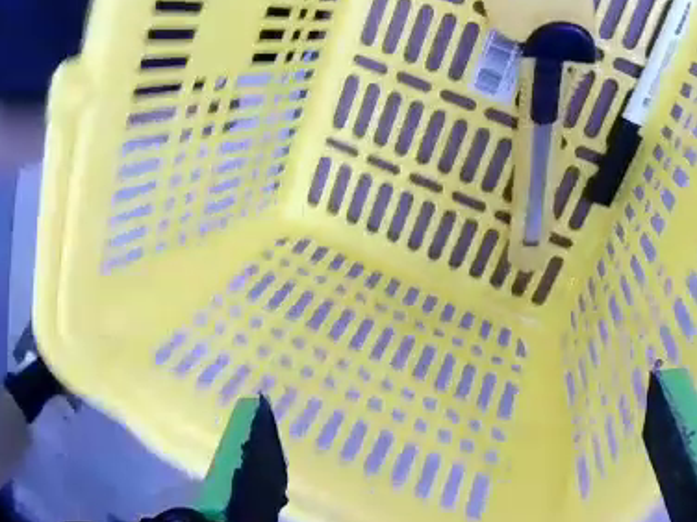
How far from the basket at pixel (201, 115) is the spot at pixel (188, 459)? I need it in cm. -> 15.3
What depth does the camera see the black marker at pixel (644, 84) at? I need it in cm. -> 32.6
I want to know how far the black marker at pixel (644, 84) is from the utility knife at pixel (536, 161). I need it in cm. -> 7.3
How far is the spot at pixel (230, 167) from where the picture was taken? I need it in cm. -> 34.6
How much depth separates the basket at pixel (201, 115) from the utility knife at pixel (536, 161)? I need it in cm. -> 4.6
What depth would a depth sensor at the camera report for the spot at pixel (542, 432)? I need it in cm. -> 31.9
